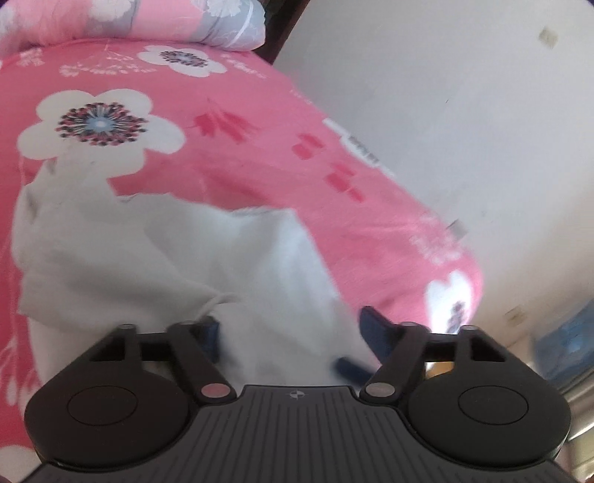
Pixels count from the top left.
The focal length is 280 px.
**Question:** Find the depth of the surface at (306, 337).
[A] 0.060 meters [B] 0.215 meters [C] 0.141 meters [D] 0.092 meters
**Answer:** [B] 0.215 meters

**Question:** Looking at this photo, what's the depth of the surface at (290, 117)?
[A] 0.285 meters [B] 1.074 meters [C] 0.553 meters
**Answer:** [C] 0.553 meters

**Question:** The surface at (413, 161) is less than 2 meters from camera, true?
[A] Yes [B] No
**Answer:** [A] Yes

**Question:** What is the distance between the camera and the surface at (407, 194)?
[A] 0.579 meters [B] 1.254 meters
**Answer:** [A] 0.579 meters

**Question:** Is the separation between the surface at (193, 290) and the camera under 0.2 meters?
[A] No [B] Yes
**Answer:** [B] Yes

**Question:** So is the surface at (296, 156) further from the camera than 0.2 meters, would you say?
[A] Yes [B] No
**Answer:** [A] Yes

